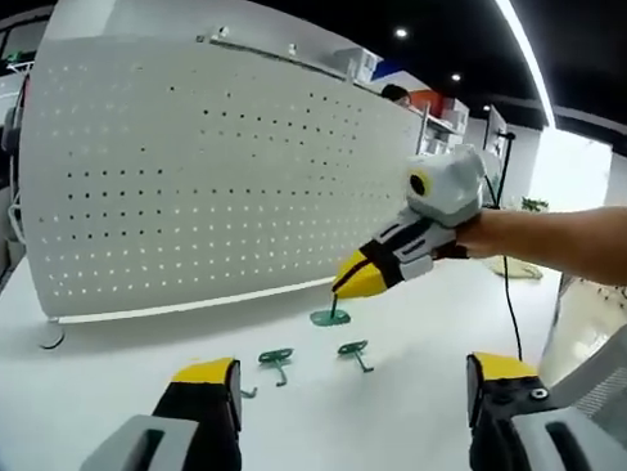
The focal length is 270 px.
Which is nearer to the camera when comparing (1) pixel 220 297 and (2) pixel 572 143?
(1) pixel 220 297

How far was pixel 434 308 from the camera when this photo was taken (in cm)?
48.4

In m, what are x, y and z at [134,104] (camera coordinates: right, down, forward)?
(-0.221, -0.152, 0.246)

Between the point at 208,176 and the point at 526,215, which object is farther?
the point at 208,176

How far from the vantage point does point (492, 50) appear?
8.150 feet

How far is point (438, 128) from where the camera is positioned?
3976 millimetres

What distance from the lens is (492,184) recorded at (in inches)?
68.89

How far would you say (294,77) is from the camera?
35.0 centimetres

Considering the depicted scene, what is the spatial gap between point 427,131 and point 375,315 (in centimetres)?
449.5

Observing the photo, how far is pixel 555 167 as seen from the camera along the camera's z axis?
3.582 m

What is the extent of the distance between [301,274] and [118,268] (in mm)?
314

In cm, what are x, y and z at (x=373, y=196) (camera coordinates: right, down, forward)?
(11.9, -7.9, 53.3)

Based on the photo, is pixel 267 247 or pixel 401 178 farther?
pixel 401 178

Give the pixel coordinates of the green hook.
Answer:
(330,315)

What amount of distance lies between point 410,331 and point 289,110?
1.287ft

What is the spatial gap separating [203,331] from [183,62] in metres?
0.351

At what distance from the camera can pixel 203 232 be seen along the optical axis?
0.362 metres

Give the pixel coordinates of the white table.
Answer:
(99, 394)

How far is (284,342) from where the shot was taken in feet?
1.153

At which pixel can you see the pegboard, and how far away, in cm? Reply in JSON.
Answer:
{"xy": [215, 194], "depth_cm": 35.3}
